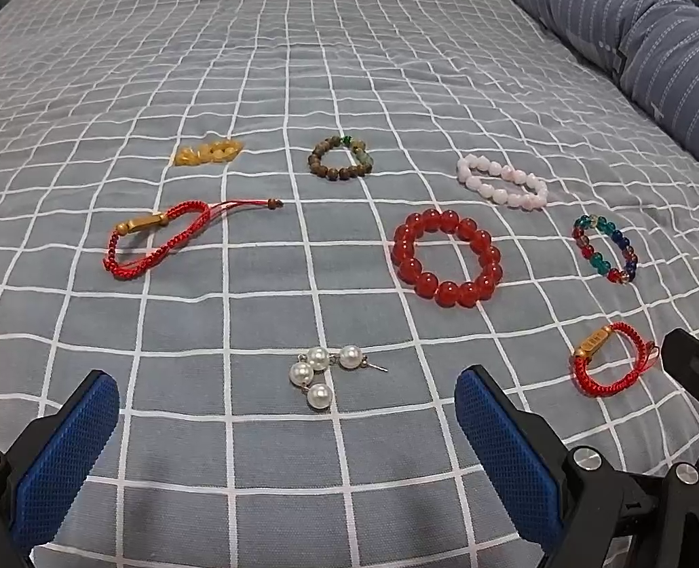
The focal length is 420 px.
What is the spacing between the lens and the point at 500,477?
8.9 cm

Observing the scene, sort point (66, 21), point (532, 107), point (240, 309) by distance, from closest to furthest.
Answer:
point (240, 309)
point (532, 107)
point (66, 21)

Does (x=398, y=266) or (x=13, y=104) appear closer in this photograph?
(x=398, y=266)

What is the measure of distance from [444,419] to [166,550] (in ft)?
0.449

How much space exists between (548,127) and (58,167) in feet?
1.680

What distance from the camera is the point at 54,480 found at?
0.065 meters

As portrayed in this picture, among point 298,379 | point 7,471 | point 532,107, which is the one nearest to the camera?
point 7,471

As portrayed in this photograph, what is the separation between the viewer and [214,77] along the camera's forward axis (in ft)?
1.418

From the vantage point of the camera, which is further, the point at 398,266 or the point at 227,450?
the point at 398,266

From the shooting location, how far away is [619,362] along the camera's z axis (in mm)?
223

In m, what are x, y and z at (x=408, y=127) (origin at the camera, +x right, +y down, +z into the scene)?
(0.058, -0.145, 0.373)

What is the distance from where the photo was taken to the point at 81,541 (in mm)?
125

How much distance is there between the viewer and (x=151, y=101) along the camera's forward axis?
0.376 meters

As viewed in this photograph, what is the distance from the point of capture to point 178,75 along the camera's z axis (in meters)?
0.432

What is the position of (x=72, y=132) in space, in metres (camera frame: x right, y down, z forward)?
(-0.265, -0.147, 0.321)

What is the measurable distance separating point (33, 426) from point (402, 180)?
283mm

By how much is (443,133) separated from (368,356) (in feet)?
0.826

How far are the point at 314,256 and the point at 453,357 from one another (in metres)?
0.100

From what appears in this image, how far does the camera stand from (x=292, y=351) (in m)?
0.208

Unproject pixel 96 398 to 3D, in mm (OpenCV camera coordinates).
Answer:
(-65, 31, 91)

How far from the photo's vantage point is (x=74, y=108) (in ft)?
1.207

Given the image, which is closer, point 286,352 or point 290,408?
point 290,408

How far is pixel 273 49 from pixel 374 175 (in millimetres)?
349
